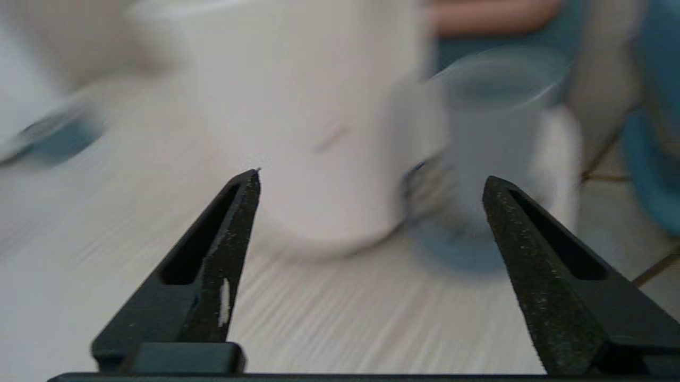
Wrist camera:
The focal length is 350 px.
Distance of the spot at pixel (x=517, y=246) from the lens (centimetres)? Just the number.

10.4

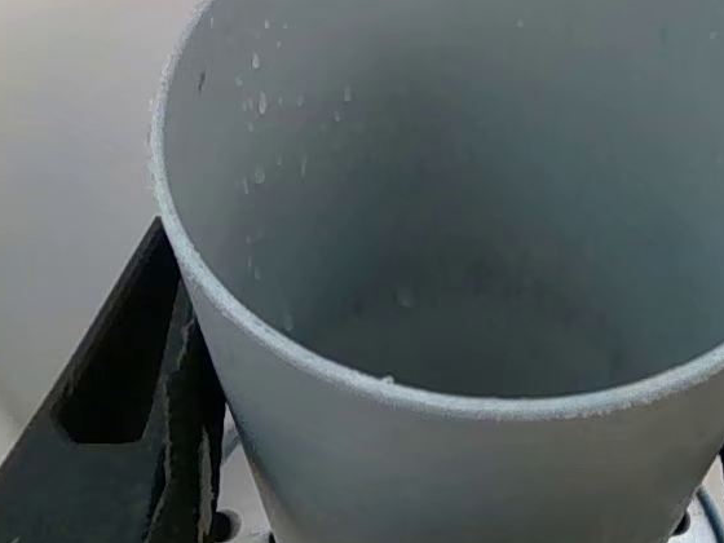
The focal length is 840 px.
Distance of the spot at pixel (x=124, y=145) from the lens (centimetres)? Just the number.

16.4

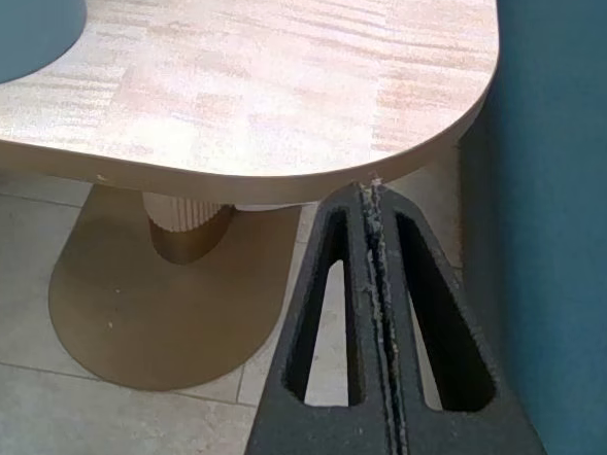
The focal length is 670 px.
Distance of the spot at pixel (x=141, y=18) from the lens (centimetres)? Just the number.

38.1

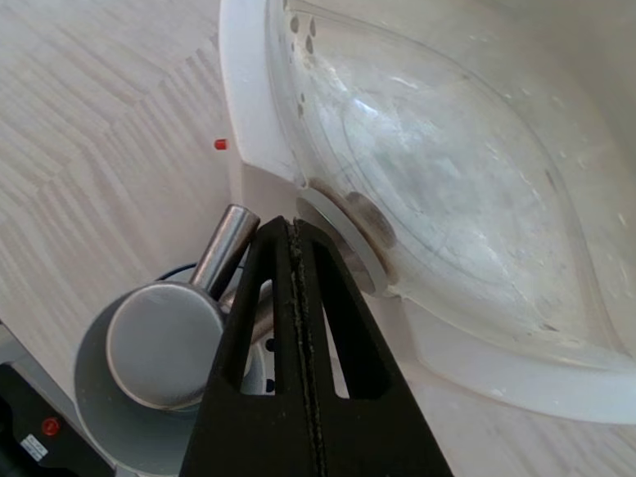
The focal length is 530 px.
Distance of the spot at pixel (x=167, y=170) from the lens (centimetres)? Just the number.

37.5

